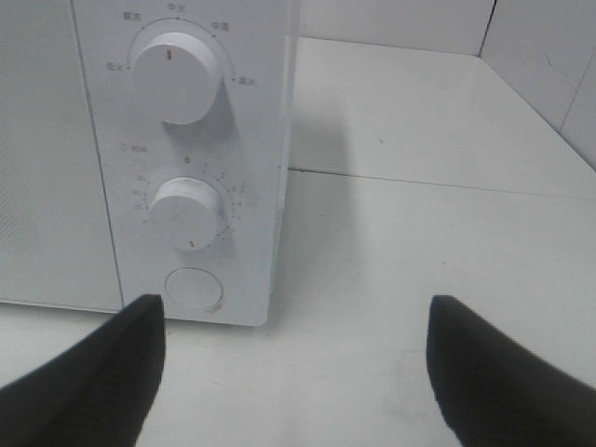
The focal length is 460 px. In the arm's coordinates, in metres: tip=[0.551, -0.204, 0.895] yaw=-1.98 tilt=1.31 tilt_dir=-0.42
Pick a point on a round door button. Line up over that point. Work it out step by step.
Round door button: pixel (192, 290)
Spot straight below the gripper: below the image
Error right in the image: about -0.056 m
Error up in the image: about 0.127 m
Image right, in the arm's axes = (cos(yaw), sin(yaw)) = (cos(-1.98), sin(-1.98)) = (-0.398, -0.917)
Image up, in the arm's axes = (-sin(yaw), cos(yaw)) = (0.917, -0.398)
Move = error right * image right + error up * image up = -0.056 * (-0.398, -0.917) + 0.127 * (0.917, -0.398) = (0.139, 0.001) m
Target = tip + move = (0.551, -0.204) + (0.139, 0.001) = (0.690, -0.203) m
Distance to move = sqrt(0.139^2 + 0.001^2) = 0.139 m
Lined up before the move (within 0.02 m)? 0.139 >= 0.02, so no
